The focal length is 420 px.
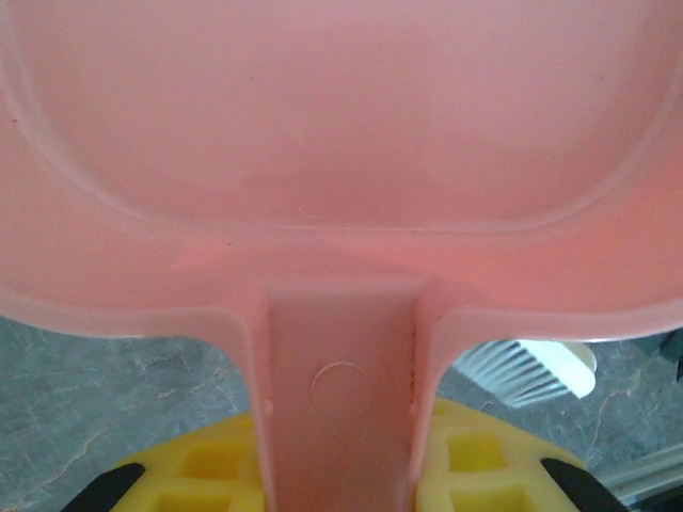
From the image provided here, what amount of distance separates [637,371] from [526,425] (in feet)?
0.542

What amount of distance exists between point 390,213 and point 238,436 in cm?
4.8

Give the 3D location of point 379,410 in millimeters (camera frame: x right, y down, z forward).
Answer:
(7, 23, 64)

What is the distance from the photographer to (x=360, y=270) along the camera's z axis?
66 mm

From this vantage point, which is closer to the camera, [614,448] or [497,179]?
[497,179]

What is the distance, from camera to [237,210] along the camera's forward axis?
0.273 ft

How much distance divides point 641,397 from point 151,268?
22.74 inches

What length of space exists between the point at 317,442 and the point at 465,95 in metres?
0.065

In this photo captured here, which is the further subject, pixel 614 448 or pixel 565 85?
pixel 614 448

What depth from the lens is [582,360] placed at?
0.335 metres

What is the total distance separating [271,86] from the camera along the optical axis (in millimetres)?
78

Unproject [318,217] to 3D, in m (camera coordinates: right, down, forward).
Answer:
(-0.003, -0.008, 0.083)

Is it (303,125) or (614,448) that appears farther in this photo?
(614,448)

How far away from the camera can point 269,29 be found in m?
0.075

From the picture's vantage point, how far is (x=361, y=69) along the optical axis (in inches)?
3.01

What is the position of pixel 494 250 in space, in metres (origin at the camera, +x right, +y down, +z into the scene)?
(0.028, -0.001, 0.073)

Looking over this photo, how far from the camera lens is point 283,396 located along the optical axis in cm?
6.4

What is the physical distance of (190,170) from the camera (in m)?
0.083

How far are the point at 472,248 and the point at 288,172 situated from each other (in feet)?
0.123

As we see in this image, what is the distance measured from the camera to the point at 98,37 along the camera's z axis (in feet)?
0.253
